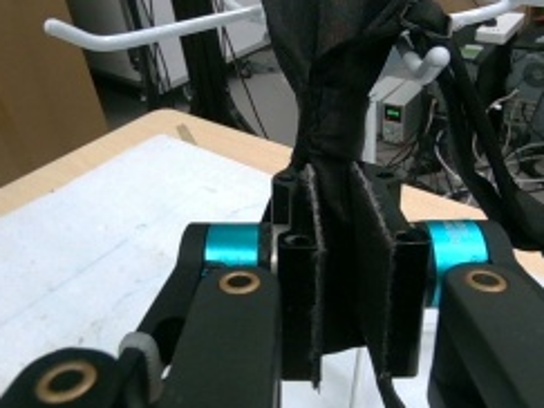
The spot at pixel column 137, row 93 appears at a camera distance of 2.30 metres.
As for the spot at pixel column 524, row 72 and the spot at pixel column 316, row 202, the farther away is the spot at pixel column 524, row 72.
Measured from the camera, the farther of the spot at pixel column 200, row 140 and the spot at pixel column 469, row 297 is the spot at pixel column 200, row 140.
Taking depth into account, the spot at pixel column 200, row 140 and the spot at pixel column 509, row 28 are 1.25 metres apart.
